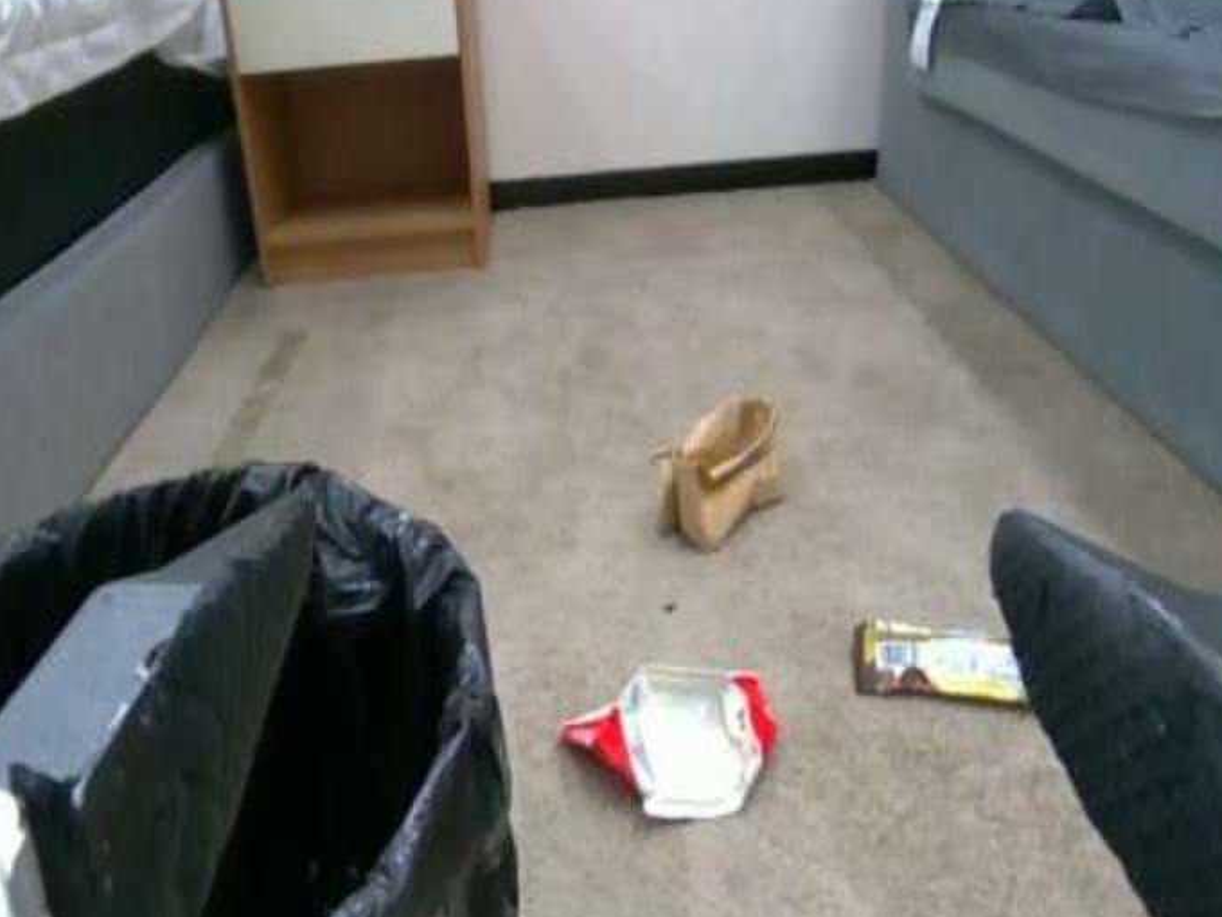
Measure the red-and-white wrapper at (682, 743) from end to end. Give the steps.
True size ≈ 15.7 cm
Edge pixels: (561, 736), (772, 749)
Size in the image = sqrt((772 - 561)^2 + (749 - 736)^2) = 211 px
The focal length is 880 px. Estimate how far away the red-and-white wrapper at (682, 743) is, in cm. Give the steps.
Depth = focal length * true size / size in the image = 880 * 15.7 / 211 = 65.5 cm
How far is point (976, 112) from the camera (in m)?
1.30
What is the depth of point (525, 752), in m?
0.68
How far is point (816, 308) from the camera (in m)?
1.34
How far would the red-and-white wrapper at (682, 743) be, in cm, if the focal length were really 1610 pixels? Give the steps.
Depth = focal length * true size / size in the image = 1610 * 15.7 / 211 = 119.8 cm
